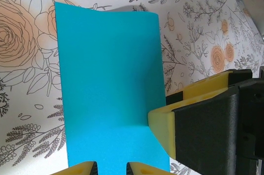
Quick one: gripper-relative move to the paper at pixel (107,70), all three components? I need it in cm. Left 0.3 cm, up 2.7 cm, forward 7.6 cm.
